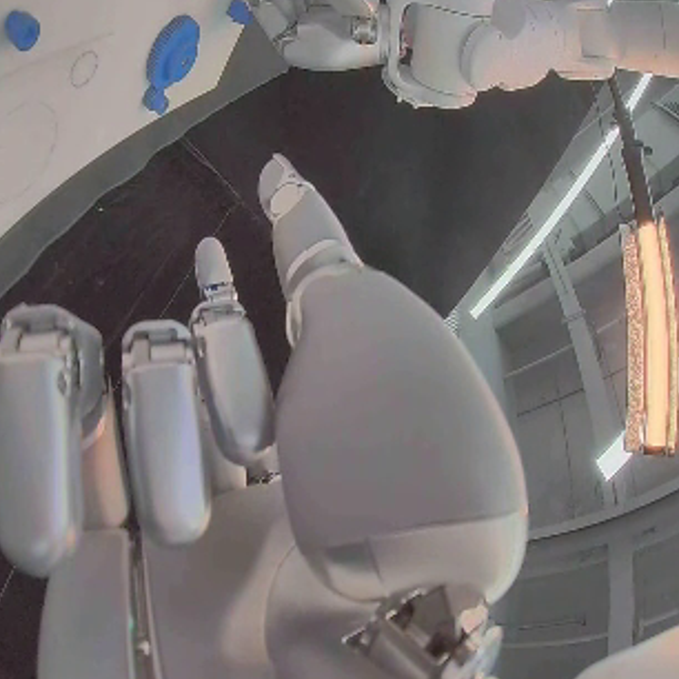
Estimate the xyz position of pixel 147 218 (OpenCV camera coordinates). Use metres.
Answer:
(-0.493, -0.247, 0.641)

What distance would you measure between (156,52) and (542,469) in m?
3.00

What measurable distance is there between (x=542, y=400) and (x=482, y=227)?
1849 mm

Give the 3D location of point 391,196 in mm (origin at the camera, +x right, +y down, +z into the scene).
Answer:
(211, -441, 1107)

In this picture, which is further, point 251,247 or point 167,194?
point 251,247

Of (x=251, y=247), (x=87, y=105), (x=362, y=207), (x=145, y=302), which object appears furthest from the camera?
(x=362, y=207)

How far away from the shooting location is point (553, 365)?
2348mm

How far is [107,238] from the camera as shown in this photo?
55.9 centimetres

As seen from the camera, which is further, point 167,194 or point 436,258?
point 436,258

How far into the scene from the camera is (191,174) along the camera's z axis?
72.4 cm

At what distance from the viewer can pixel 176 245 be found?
2.375ft

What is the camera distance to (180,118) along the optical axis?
1.019ft

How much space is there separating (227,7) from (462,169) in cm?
109.5

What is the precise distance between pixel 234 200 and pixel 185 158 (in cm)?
18.8

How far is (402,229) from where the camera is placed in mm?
1181

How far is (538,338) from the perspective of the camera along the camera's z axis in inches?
95.52

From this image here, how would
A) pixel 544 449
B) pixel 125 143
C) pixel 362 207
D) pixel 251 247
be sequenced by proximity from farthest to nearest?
pixel 544 449, pixel 362 207, pixel 251 247, pixel 125 143

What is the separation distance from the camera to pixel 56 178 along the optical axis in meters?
0.15

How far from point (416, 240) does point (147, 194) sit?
1.00 meters

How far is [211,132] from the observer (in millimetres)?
742

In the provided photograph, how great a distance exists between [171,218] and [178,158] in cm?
14.1

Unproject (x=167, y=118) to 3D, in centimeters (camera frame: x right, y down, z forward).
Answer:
(-20.1, -21.1, 27.7)
